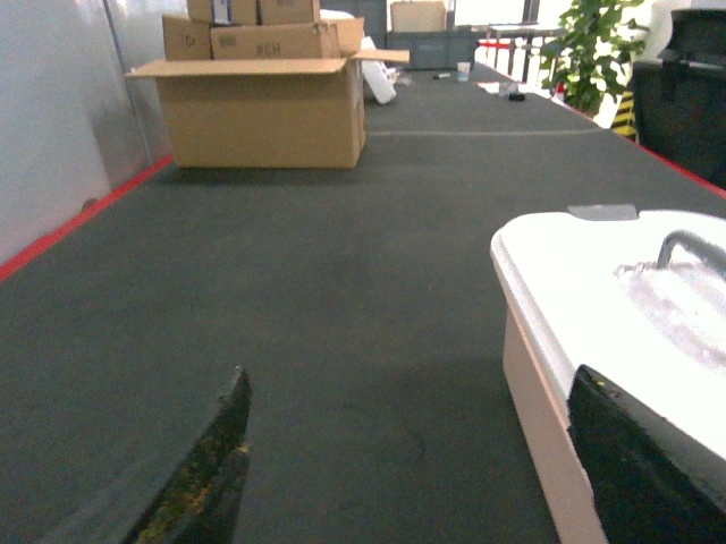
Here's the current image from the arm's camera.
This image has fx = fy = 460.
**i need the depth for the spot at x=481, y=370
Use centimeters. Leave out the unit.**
49.8

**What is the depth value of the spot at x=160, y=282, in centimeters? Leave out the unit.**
68.4

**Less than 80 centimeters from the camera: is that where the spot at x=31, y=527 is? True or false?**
true

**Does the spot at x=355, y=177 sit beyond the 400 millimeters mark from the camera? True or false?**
true

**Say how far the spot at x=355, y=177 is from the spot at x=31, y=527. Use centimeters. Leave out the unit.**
86.1

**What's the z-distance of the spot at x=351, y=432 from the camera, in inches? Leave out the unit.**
17.0

